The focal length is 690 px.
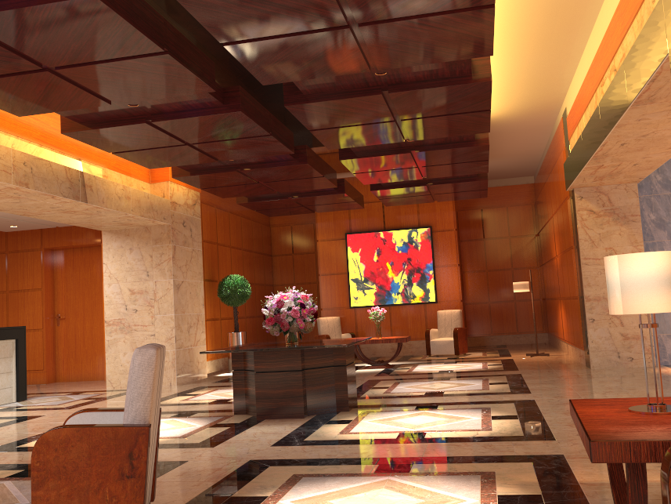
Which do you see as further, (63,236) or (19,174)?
(63,236)

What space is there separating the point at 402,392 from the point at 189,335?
485cm

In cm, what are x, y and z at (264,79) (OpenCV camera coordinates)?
(-67, -161, 648)

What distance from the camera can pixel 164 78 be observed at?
6.30 meters

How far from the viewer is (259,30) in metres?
5.35

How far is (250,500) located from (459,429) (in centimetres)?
246

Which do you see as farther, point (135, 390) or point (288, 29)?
point (288, 29)

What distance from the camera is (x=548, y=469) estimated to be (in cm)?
447

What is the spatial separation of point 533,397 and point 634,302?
16.1 ft

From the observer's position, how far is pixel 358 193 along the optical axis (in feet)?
48.1

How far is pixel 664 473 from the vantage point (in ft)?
7.60

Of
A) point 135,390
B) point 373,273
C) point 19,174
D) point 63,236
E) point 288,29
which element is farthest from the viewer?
point 373,273

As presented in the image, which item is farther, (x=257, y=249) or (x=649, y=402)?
(x=257, y=249)

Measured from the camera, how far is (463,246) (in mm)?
17686

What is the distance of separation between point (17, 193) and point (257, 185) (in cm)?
421

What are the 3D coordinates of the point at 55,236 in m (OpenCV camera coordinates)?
(-5.59, -0.31, 13.86)

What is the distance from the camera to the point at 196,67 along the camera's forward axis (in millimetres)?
6294

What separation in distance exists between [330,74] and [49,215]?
5683 mm

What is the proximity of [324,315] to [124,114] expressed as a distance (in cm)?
920

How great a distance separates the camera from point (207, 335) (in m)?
14.0

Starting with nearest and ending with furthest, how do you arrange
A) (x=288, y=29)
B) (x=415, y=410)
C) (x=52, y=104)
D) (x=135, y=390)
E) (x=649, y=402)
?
(x=649, y=402) < (x=135, y=390) < (x=288, y=29) < (x=52, y=104) < (x=415, y=410)

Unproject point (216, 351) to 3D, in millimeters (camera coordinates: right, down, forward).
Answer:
(-1256, 1049, 7343)

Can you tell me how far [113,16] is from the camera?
495 centimetres
